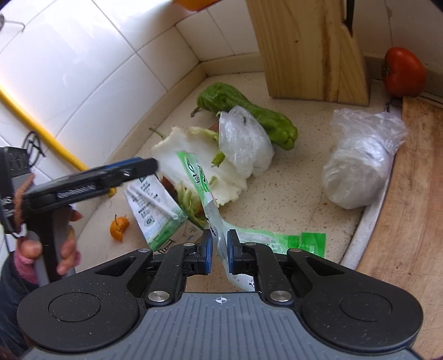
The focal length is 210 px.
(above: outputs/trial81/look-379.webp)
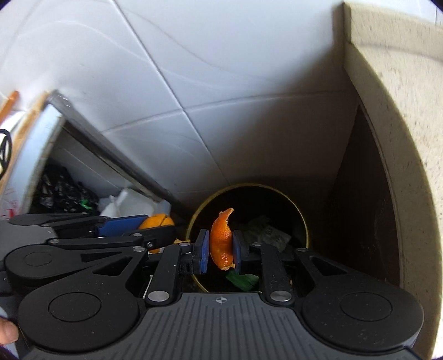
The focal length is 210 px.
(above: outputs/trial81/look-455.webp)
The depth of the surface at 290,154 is 32.5 centimetres.
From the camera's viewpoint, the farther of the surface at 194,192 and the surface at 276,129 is the surface at 194,192.
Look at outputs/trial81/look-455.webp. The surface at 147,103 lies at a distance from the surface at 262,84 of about 15.1 centimetres.
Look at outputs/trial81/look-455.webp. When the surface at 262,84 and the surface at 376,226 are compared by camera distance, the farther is the surface at 262,84.
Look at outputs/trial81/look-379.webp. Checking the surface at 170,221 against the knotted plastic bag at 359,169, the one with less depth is the knotted plastic bag at 359,169.
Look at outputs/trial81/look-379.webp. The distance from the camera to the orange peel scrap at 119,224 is 29.9 centimetres.
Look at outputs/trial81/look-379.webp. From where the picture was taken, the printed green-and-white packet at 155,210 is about 23.0 centimetres away.
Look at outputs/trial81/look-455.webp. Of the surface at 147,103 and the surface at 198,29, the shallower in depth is the surface at 198,29.
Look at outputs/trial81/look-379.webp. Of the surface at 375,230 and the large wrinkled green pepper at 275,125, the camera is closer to the surface at 375,230.
